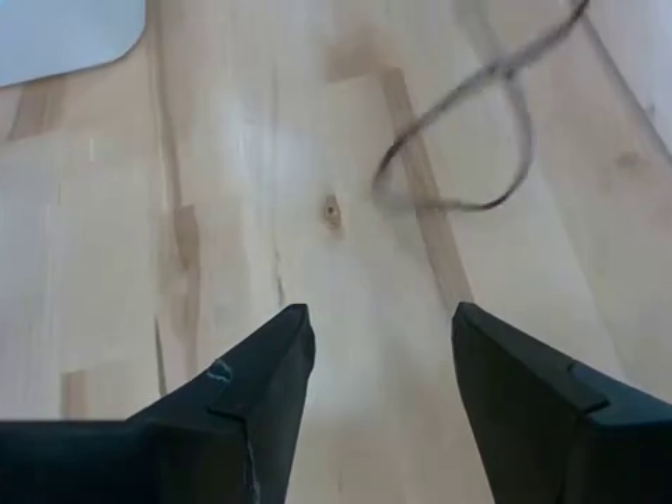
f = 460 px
What's the z-distance of pixel (630, 101) from the camera?
=> around 7.8 in
Tell me the distance between the camera and pixel (66, 370).
=> around 7.7 in
How much distance separates the camera from pixel (514, 69)?
=> around 8.3 in
